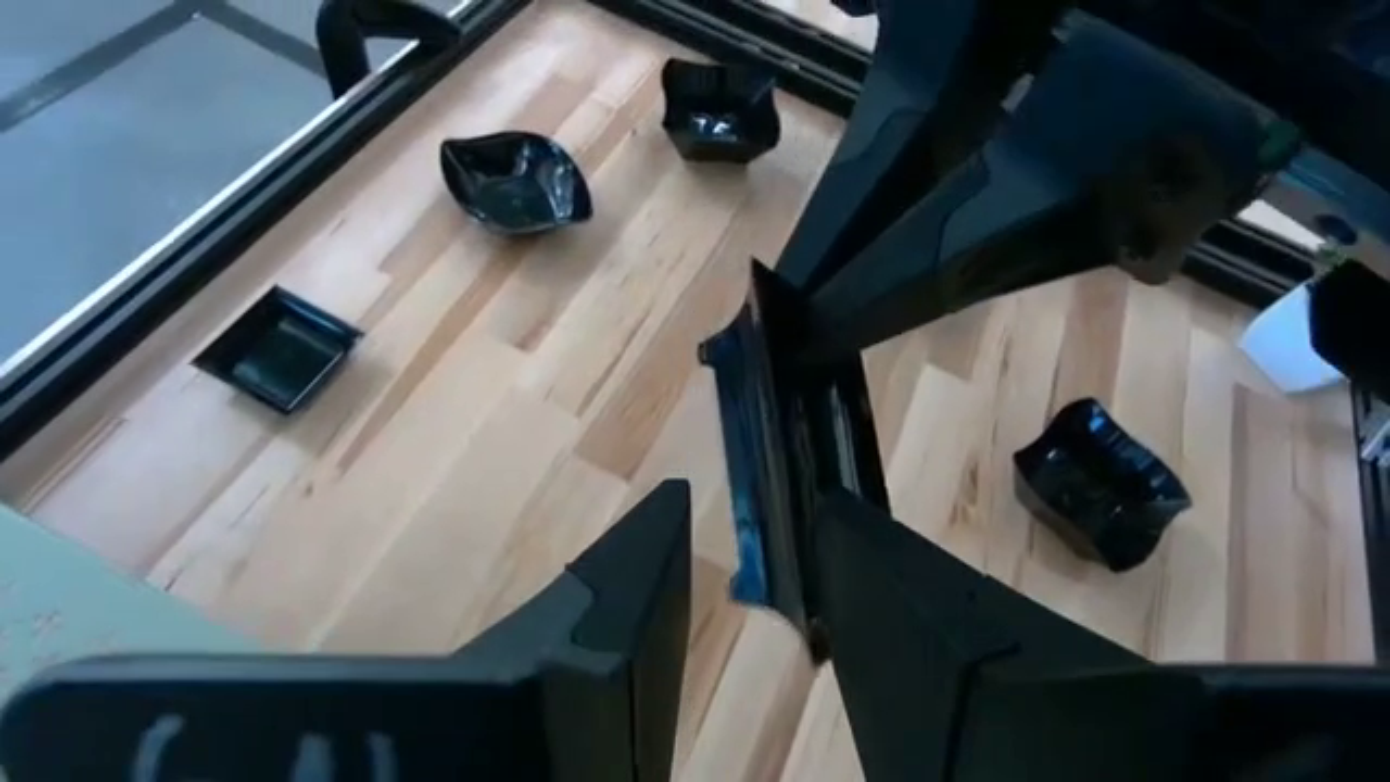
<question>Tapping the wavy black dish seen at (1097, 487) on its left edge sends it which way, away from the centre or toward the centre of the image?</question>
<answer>away from the centre</answer>
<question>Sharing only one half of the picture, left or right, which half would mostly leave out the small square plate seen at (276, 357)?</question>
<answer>right</answer>
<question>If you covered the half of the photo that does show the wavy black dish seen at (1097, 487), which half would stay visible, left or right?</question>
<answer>left</answer>
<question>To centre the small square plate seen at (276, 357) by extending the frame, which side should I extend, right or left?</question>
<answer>left</answer>
